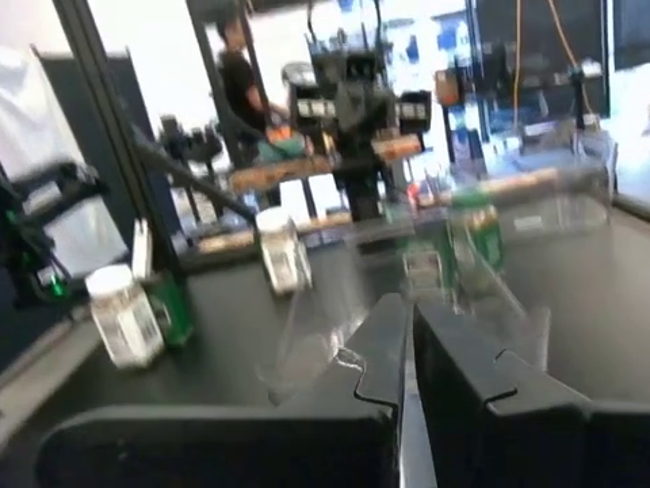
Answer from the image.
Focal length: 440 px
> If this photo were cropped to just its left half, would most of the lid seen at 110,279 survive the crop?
yes
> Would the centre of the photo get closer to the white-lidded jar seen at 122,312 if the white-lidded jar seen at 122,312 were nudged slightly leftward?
no
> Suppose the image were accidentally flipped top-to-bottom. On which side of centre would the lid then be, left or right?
left
